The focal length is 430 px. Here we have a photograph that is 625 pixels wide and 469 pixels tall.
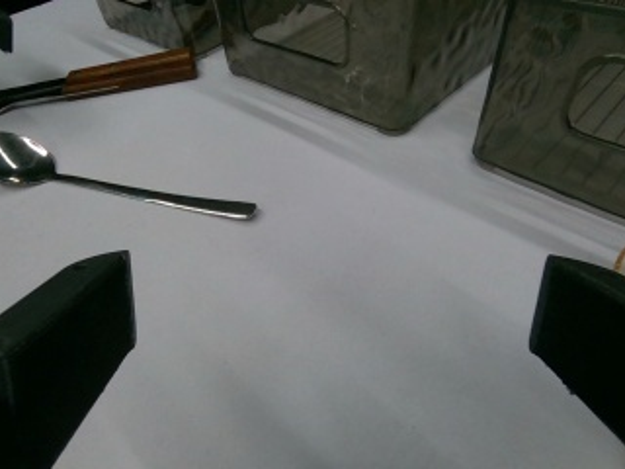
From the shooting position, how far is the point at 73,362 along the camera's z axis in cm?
6.8

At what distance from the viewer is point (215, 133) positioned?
0.252 m

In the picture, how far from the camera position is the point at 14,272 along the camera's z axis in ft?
0.623

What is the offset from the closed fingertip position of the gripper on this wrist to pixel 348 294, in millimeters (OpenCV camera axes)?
(11, 17, 54)

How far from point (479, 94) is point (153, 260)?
0.206 m

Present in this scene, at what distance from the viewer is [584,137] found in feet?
0.562

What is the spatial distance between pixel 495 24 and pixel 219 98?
174 millimetres

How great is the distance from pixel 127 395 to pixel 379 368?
88mm

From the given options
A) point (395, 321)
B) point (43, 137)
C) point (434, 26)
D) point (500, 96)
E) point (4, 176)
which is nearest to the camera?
point (395, 321)

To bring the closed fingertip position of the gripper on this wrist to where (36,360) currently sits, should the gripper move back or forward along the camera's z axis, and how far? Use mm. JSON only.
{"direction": "back", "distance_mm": 53}

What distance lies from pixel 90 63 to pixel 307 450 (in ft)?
1.150

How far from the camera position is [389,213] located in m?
0.195

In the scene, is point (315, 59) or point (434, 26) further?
point (315, 59)

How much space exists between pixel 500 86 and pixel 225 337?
0.500ft

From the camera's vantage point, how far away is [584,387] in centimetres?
8.2

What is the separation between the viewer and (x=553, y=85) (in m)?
0.167

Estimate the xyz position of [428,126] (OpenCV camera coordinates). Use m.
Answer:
(0.064, -0.060, 0.238)

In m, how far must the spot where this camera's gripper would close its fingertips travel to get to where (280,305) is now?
0.059

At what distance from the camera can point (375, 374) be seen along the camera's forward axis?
144 millimetres

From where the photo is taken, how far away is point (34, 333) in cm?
5.9

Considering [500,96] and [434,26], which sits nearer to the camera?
[500,96]

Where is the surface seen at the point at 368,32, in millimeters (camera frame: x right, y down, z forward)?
(26, -97, 205)

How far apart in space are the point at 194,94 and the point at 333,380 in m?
0.222

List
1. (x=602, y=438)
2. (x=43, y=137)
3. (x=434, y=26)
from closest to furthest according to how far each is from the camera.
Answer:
(x=602, y=438), (x=434, y=26), (x=43, y=137)

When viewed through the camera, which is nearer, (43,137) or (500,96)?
(500,96)

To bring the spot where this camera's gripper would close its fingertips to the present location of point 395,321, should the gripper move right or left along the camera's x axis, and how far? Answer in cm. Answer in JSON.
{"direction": "right", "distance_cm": 2.8}

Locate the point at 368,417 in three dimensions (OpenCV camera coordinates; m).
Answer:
(0.017, 0.058, 0.135)
